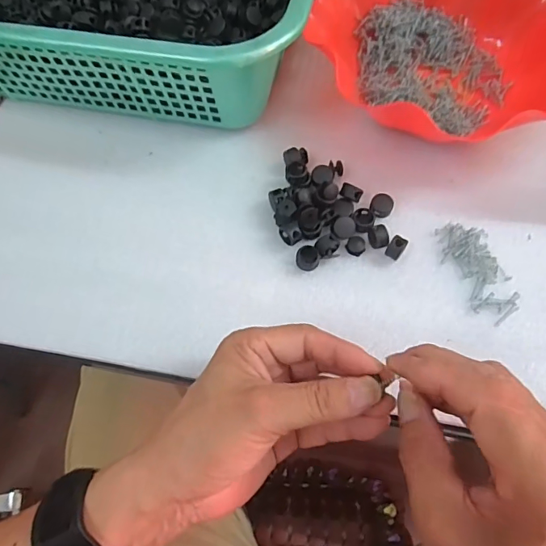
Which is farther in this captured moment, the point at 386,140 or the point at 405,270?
the point at 386,140

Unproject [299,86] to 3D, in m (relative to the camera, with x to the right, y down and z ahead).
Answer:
(0.024, -0.172, 0.420)

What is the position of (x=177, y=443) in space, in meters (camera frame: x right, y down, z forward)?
(-0.048, 0.085, 0.228)

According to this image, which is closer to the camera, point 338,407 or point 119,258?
point 338,407

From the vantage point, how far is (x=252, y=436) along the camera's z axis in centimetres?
22.3

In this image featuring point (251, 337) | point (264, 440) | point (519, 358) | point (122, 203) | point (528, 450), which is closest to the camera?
point (528, 450)

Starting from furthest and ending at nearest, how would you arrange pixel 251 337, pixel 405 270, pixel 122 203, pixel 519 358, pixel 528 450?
pixel 122 203
pixel 405 270
pixel 519 358
pixel 251 337
pixel 528 450

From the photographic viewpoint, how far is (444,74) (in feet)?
1.368

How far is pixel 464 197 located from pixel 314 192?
0.122 metres

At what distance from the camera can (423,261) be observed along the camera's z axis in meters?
0.341

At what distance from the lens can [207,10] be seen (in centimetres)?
39.5

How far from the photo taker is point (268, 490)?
1.683 feet

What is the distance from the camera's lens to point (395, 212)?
357mm

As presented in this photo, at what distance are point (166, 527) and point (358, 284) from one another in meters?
0.196

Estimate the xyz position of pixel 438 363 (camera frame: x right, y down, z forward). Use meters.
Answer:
(0.075, 0.042, 0.214)

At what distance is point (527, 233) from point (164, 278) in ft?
0.901

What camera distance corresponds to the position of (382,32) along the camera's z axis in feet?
1.369

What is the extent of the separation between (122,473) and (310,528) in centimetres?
33.7

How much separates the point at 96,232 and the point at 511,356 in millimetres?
314

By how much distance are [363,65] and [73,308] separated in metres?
0.328

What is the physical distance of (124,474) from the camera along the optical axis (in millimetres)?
230

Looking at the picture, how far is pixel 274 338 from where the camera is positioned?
0.261m

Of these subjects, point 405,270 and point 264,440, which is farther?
point 405,270
